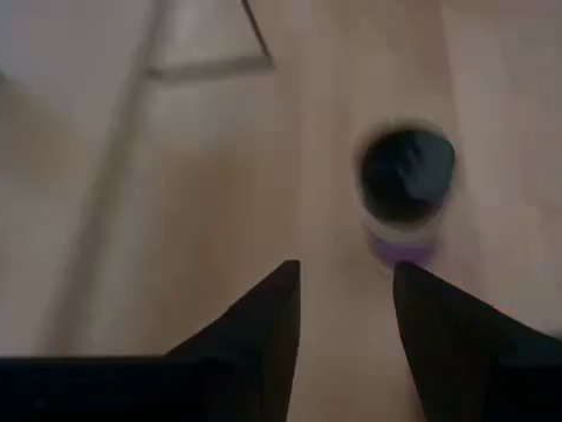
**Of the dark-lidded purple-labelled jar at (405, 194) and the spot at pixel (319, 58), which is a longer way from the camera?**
The spot at pixel (319, 58)

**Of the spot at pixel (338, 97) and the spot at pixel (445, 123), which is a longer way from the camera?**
The spot at pixel (338, 97)

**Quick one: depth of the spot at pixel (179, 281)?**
Around 12.5 inches

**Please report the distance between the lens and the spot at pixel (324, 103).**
Around 14.1 inches

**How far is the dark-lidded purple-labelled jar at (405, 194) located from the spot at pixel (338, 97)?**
Around 8.3 inches

